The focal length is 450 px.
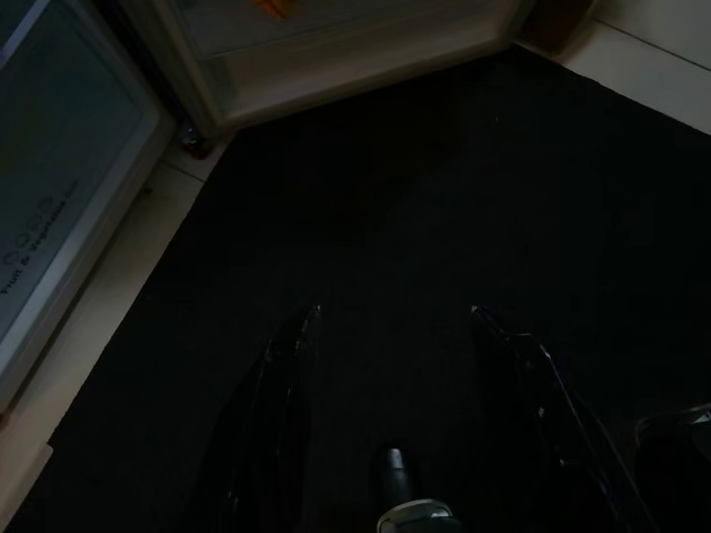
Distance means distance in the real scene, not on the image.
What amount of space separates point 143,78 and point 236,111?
12.0 cm

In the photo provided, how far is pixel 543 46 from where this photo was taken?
2.488 ft

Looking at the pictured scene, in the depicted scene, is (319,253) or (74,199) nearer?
(74,199)

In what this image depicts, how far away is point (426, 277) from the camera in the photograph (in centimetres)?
66.6

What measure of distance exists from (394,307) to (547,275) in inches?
9.34

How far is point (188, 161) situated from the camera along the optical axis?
0.68 meters

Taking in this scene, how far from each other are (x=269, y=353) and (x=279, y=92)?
24.01 inches

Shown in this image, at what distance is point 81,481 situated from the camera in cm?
57.3

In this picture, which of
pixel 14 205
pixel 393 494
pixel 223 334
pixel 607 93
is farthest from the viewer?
pixel 607 93

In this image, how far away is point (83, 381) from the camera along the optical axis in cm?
60.3

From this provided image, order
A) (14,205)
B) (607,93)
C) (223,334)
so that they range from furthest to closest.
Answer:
(607,93) > (223,334) > (14,205)

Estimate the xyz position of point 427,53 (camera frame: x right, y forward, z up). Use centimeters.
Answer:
(10.0, 66.0, 31.0)

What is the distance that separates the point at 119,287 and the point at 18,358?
0.470ft

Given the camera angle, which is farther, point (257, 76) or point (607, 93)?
point (607, 93)

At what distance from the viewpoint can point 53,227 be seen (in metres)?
0.54

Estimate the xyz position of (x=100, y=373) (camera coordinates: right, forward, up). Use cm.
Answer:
(-35.2, 60.8, -15.0)

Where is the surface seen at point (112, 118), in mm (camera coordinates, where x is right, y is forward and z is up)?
(-308, 559, 182)

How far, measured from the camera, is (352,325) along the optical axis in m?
0.64

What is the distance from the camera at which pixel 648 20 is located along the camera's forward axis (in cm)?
79.8

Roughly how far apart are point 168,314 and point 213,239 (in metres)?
0.13

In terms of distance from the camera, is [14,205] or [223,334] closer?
[14,205]

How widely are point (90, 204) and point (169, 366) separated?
23.9 cm

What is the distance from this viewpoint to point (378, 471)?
0.59 m
